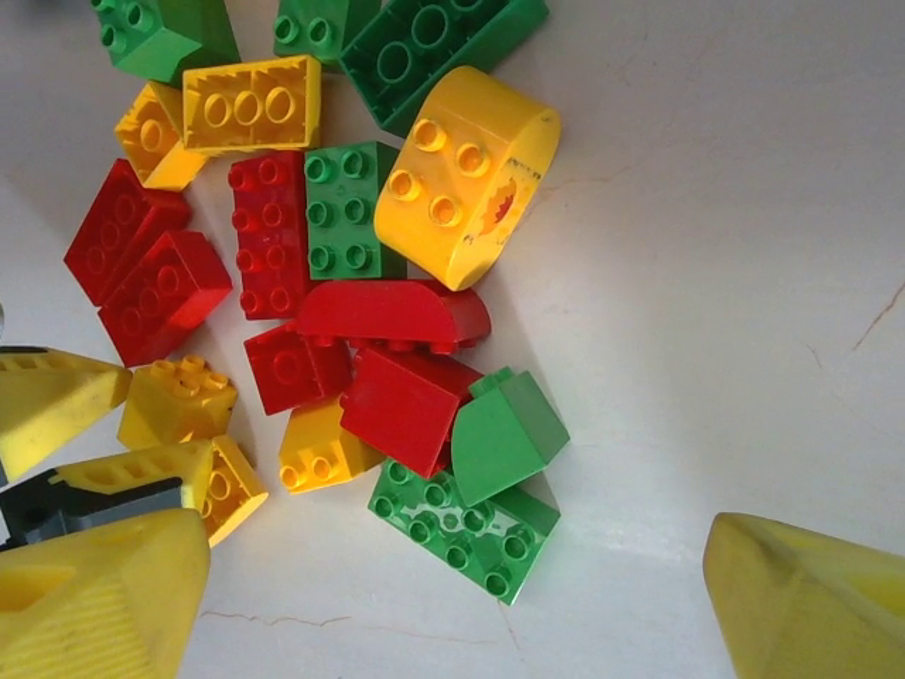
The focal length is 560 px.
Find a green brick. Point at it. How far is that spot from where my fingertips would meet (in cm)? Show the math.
Where the fingertips would meet: pixel (457, 538), depth: about 9.4 cm
Green brick: pixel (491, 541), depth: about 19.0 cm
Ahead = object depth - fingertip depth = 19.0 - 9.4 = 9.6 cm
Right of the fingertips: about 1.3 cm
Down from the fingertips: about 3.5 cm
Total distance = sqrt(ahead^2 + right^2 + down^2) = sqrt(9.6^2 + 1.3^2 + 3.5^2) = 10.3 cm
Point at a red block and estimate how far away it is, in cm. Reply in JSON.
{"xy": [127, 218], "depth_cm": 25.0}
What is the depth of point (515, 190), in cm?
17.3
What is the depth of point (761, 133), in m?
0.160
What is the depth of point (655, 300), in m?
0.177
